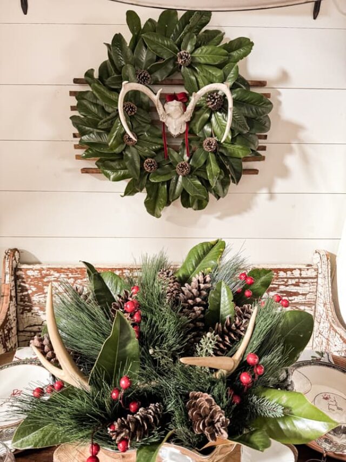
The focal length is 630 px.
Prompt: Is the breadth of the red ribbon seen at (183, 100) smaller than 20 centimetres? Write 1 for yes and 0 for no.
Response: 1

